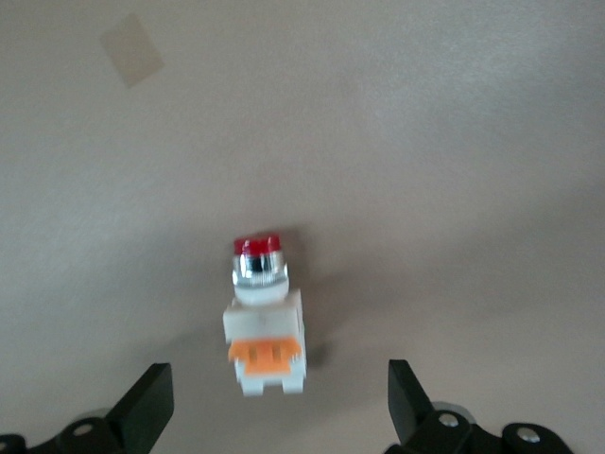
In the real scene, pixel <430, 361> and pixel <225, 183> are separated by 15.0 cm, point to point.
The distance from the camera to pixel <346, 82> is 18.2 cm.
Measured point to point, pixel <346, 82> and pixel <117, 164> are 12.7 cm apart.
The camera's distance to pixel <225, 183> comes out to 19.3 cm.
The actual distance between pixel <155, 349> and pixel <83, 315> is close to 4.6 cm.
The estimated depth of pixel <155, 349> from the camera is 21.1 cm.
Pixel <83, 315> sits 21.0 cm from the camera.
From where the picture was taken, pixel <430, 361> is about 20.5 cm away.
